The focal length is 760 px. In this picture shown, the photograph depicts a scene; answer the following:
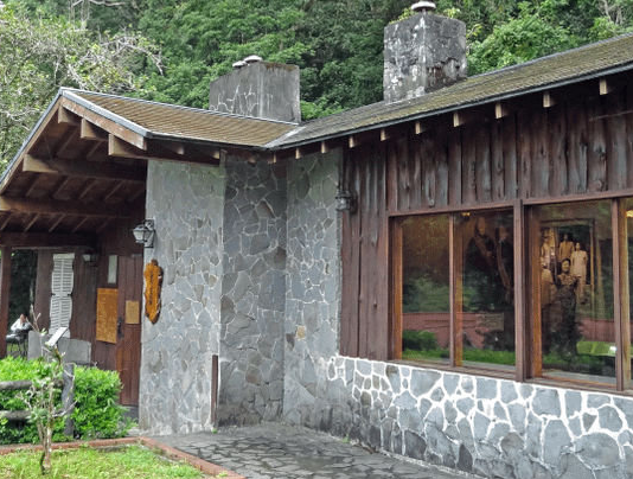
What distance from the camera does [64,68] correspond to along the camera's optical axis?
16.3 m

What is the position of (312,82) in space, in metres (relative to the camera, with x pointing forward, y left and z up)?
(20.22, 0.13, 4.17)

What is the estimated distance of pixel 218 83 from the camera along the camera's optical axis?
12539mm

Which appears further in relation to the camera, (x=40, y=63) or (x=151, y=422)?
(x=40, y=63)

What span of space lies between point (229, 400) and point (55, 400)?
209 cm

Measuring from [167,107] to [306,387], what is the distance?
396 cm

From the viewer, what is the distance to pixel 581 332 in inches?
258

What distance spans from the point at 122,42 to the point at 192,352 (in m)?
10.6

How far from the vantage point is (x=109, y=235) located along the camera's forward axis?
12.2 m

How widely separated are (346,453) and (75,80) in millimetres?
11173

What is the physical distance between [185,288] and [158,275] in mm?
460

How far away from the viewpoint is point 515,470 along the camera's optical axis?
21.9 ft

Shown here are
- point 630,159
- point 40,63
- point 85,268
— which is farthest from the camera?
point 40,63

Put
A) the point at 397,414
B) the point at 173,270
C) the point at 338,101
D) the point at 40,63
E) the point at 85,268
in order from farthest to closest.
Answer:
the point at 338,101, the point at 40,63, the point at 85,268, the point at 173,270, the point at 397,414

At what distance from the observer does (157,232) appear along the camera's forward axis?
9.46 metres

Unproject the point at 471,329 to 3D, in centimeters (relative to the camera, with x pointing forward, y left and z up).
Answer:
(734, -142, -82)

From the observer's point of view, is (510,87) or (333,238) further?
(333,238)

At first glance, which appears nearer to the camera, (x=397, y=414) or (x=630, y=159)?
(x=630, y=159)

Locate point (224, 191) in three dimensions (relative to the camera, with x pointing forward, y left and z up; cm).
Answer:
(890, 109, 57)

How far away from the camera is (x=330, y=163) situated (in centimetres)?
887

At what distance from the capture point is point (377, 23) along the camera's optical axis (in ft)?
67.4

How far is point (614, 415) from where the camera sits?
19.7 ft

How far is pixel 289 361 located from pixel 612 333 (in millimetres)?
4025
